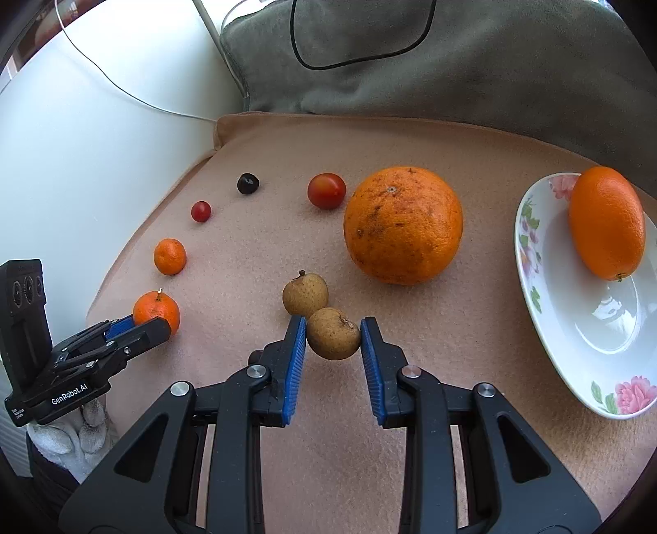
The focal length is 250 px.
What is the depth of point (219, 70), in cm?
31.5
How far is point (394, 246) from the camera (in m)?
0.121
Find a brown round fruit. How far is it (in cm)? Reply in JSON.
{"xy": [334, 334], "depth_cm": 10.9}
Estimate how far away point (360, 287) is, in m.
0.164
